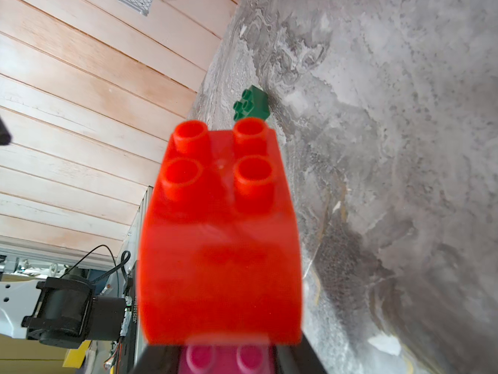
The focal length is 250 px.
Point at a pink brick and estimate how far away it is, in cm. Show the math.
Position in the image: (226, 372)
Endpoints: (178, 371), (274, 371)
Apparent size = 274 - 178 = 96 px
Actual size ≈ 2.5 cm
Depth = focal length · actual size / apparent size = 250 · 2.5 / 96 = 6.5 cm
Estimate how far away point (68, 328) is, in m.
0.35
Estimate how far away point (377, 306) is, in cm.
11.2
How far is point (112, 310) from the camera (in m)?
0.40
